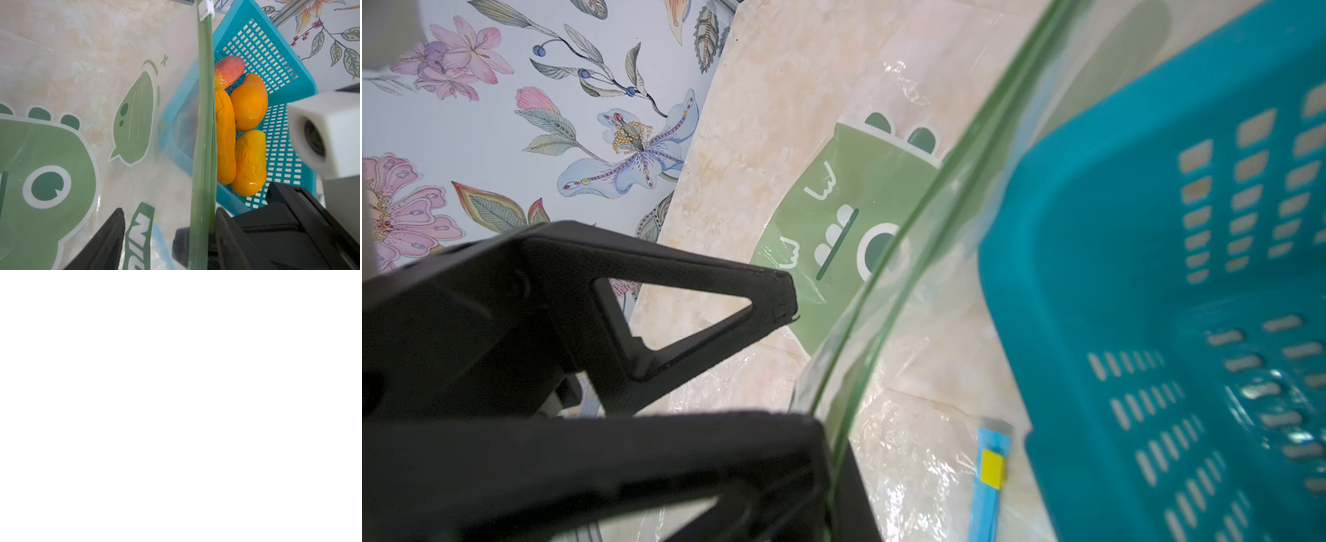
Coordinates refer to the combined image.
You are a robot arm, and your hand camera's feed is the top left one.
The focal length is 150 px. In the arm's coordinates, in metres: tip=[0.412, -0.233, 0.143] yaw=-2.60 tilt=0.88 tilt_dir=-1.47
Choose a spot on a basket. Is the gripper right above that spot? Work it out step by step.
Basket: at (260, 42)
Where the gripper would land: (170, 217)
Offset right in the image ~ 0.245 m
Offset up in the image ~ 0.291 m
Image right, in the arm's axes = (cos(yaw), sin(yaw)) = (cos(-2.60), sin(-2.60)) = (-0.857, -0.516)
Image up, in the arm's axes = (-sin(yaw), cos(yaw)) = (0.516, -0.857)
Move = offset right * image right + offset up * image up = 0.245 * (-0.857, -0.516) + 0.291 * (0.516, -0.857) = (-0.060, -0.376) m
Target = tip + move = (0.412, -0.233) + (-0.060, -0.376) = (0.352, -0.609) m
Distance to move = sqrt((-0.060)**2 + (-0.376)**2) = 0.381 m
Lined up (within 0.02 m)? 0.381 >= 0.02, so no
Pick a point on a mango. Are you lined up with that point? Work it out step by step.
Mango: at (248, 100)
Where the gripper would land: (170, 217)
Offset right in the image ~ 0.200 m
Offset up in the image ~ 0.158 m
Image right, in the arm's axes = (cos(yaw), sin(yaw)) = (cos(-2.60), sin(-2.60)) = (-0.857, -0.516)
Image up, in the arm's axes = (-sin(yaw), cos(yaw)) = (0.516, -0.857)
Move = offset right * image right + offset up * image up = 0.200 * (-0.857, -0.516) + 0.158 * (0.516, -0.857) = (-0.090, -0.239) m
Target = tip + move = (0.412, -0.233) + (-0.090, -0.239) = (0.322, -0.472) m
Distance to move = sqrt((-0.090)**2 + (-0.239)**2) = 0.255 m
Lined up (within 0.02 m)? 0.255 >= 0.02, so no
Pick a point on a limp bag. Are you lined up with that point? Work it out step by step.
Limp bag: at (27, 152)
Where the gripper would land: (170, 217)
Offset right in the image ~ -0.117 m
Offset up in the image ~ 0.050 m
Image right, in the arm's axes = (cos(yaw), sin(yaw)) = (cos(-2.60), sin(-2.60)) = (-0.857, -0.516)
Image up, in the arm's axes = (-sin(yaw), cos(yaw)) = (0.516, -0.857)
Move = offset right * image right + offset up * image up = -0.117 * (-0.857, -0.516) + 0.050 * (0.516, -0.857) = (0.126, 0.018) m
Target = tip + move = (0.412, -0.233) + (0.126, 0.018) = (0.538, -0.215) m
Distance to move = sqrt(0.126**2 + 0.018**2) = 0.127 m
Lined up (within 0.02 m)? 0.127 >= 0.02, so no
